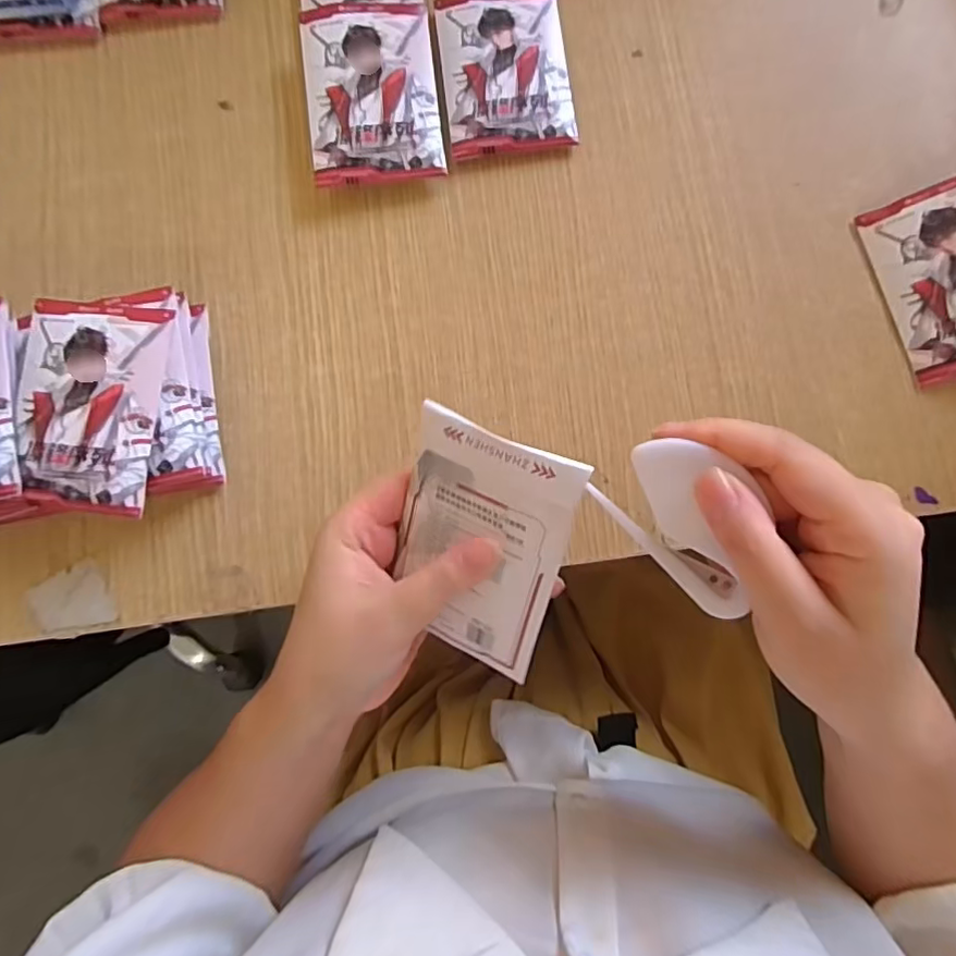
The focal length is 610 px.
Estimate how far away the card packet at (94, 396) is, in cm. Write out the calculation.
Opposite edges: (101, 305), (76, 508)
Physical size ≈ 10.0 cm
Size in the image = √((101 − 76)² + (508 − 305)²) = 205 px
Distance = focal length × physical size / size in the image = 610 × 10.0 / 205 = 29.8 cm
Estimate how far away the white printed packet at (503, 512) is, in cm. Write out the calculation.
Opposite edges: (511, 441), (444, 643)
Physical size ≈ 8.6 cm
Size in the image = √((511 − 444)² + (643 − 441)²) = 213 px
Distance = focal length × physical size / size in the image = 610 × 8.6 / 213 = 24.6 cm
